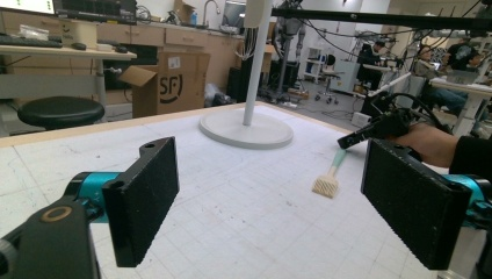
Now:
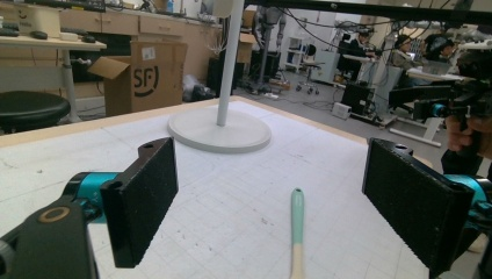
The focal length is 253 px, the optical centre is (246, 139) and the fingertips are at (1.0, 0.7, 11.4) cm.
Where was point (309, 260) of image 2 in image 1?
[329, 235]
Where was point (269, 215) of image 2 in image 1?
[293, 199]
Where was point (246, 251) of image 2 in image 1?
[274, 225]
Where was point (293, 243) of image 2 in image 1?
[315, 222]
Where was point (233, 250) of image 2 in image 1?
[263, 223]
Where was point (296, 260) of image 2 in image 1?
[318, 235]
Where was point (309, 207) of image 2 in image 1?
[329, 195]
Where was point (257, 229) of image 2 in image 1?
[282, 209]
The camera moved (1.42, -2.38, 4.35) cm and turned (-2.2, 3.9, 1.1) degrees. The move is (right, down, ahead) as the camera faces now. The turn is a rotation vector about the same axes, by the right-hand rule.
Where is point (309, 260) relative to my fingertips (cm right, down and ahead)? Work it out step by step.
Same point in image 1: (329, 235)
Lens distortion: small
Corrected for the turn = (329, 235) rotated by (2.2, -3.9, -1.1) degrees = (311, 221)
Shift in y = 221 - 260 = -39 px
Pixels from centre = 221 - 139 = 82 px
Depth = (focal length · move down - pixels from centre · move ahead) / shift = (253 · (-2.38) - 82 · 4.35) / (-39) = (-602.14 - 356.7) / (-39) = -958.84 / (-39) = 24.6 cm
Right of the camera ≈ 6.2 cm
Down from the camera ≈ 11.9 cm
Offset = (right, down, depth) - fingertips = (6.2, 11.9, 24.6) - (1.0, 0.7, 11.4) = (5.2, 11.2, 13.2) cm
If I closed now, would that point be between the fingertips? no
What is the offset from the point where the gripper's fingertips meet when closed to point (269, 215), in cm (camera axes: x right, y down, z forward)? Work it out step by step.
Same point in image 1: (293, 199)
Lens distortion: small
Corrected for the turn = (293, 199) rotated by (2.2, -3.9, -1.1) degrees = (276, 188)
Shift in y = 188 - 215 = -27 px
Pixels from centre = 188 - 139 = 49 px
Depth = (focal length · move down - pixels from centre · move ahead) / shift = (253 · (-2.38) - 49 · 4.35) / (-27) = (-602.14 - 213.15) / (-27) = -815.29 / (-27) = 30.2 cm
Right of the camera = (x - centre x) · depth / focal length = (269 - 246) · 30.2 / 253 = 2.7 cm
Down from the camera = (y - centre y) · depth / focal length = (215 - 139) · 30.2 / 253 = 9.1 cm
Offset = (right, down, depth) - fingertips = (2.7, 9.1, 30.2) - (1.0, 0.7, 11.4) = (1.7, 8.4, 18.8) cm
If I closed now, would that point be between the fingertips? no
